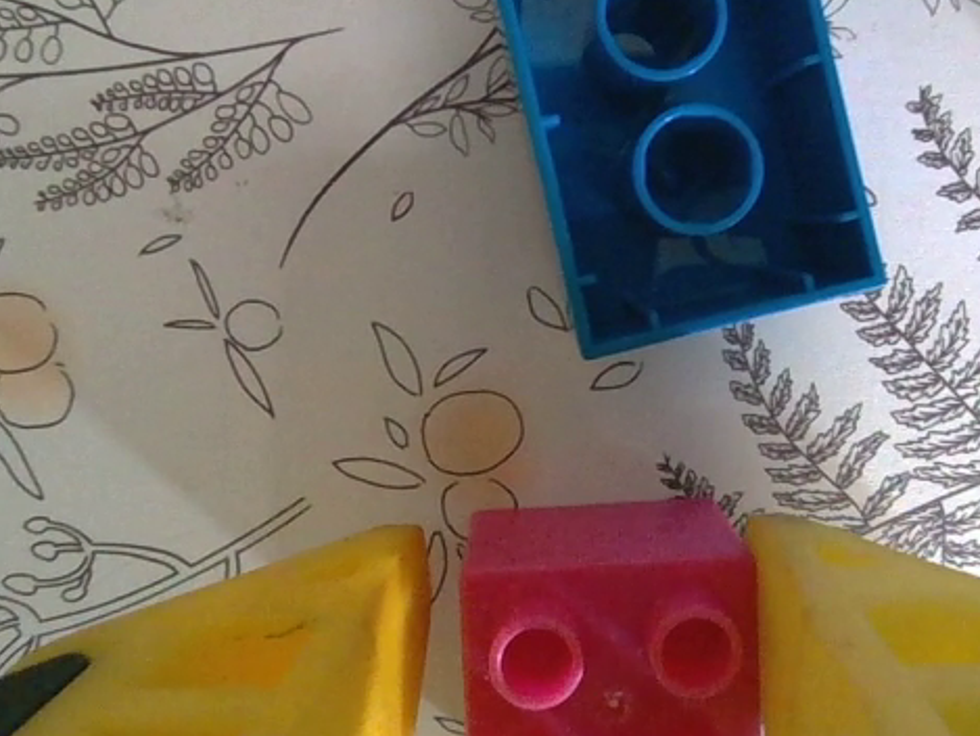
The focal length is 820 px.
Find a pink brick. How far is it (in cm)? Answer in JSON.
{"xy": [607, 657], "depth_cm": 8.2}
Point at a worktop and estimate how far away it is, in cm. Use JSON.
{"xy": [191, 304], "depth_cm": 10.1}
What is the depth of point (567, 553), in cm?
8.6
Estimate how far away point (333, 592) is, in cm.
7.4
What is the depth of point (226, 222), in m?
0.101
